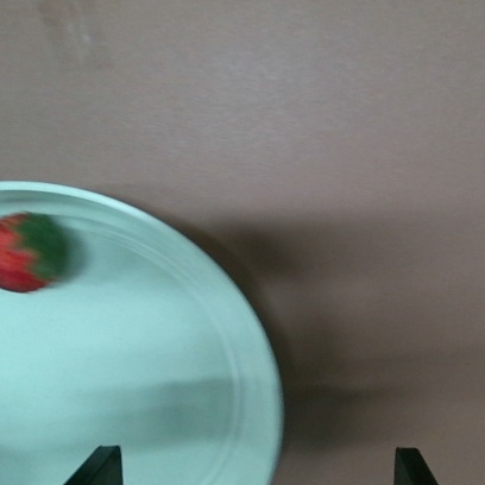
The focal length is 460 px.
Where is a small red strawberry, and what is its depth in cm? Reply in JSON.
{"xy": [21, 245], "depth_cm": 17.1}
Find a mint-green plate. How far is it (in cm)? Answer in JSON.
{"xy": [140, 354], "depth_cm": 21.0}
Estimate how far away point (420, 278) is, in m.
0.21
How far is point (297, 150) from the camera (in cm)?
19.9
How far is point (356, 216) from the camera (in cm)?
20.6
